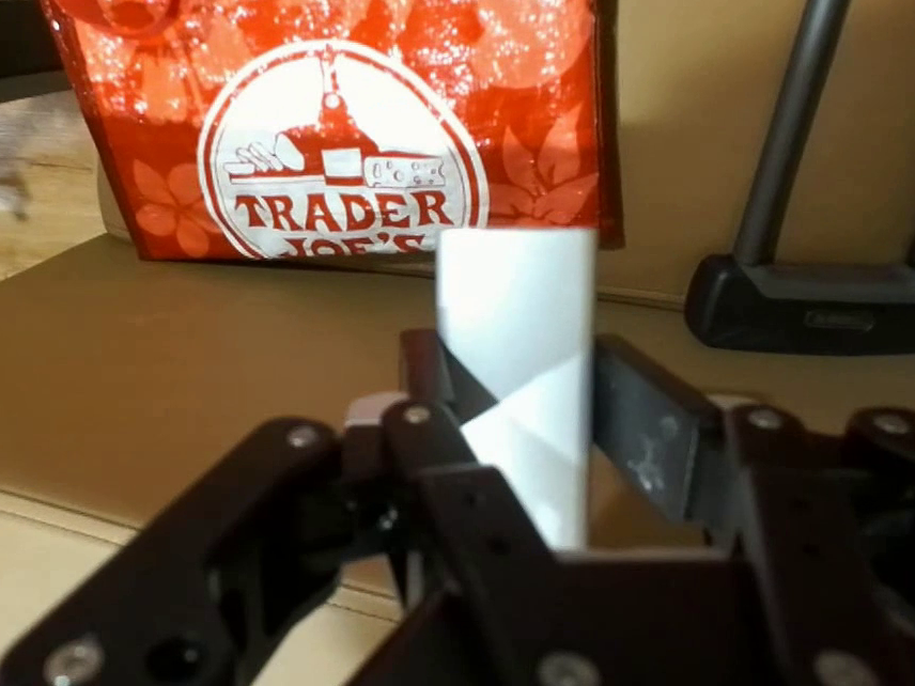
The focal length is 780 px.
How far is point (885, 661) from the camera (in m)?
0.072
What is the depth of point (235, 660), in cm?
8.7
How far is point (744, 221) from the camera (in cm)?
39.6
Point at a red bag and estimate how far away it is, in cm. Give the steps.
Location: (339, 72)
Opposite edges: (78, 90), (611, 84)
Apparent span = √((611 - 78)² + (90 - 84)²) = 533 px
Real span ≈ 28.9 cm
Depth = focal length · real span / apparent span = 780 · 28.9 / 533 = 42.3 cm
